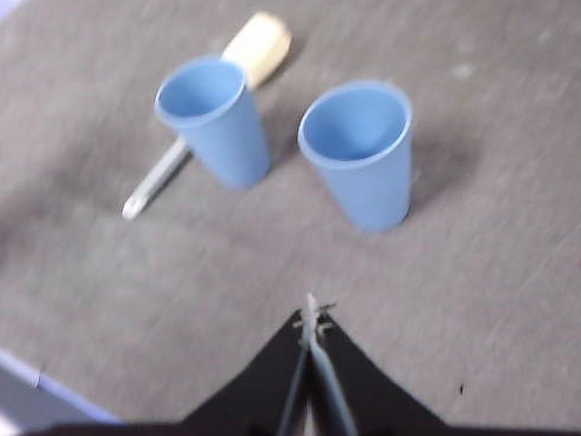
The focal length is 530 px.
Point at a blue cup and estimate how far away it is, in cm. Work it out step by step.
Position in the image: (353, 134)
Edge pixels: (353, 223), (355, 82)
Size in the image = sqrt((355 - 353)^2 + (223 - 82)^2) = 141 px
Physical size: about 11.7 cm
Depth = focal length * physical size / size in the image = 530 * 11.7 / 141 = 44.0 cm
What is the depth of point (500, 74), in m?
0.517
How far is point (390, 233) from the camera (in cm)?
45.3
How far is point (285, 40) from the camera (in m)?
0.599
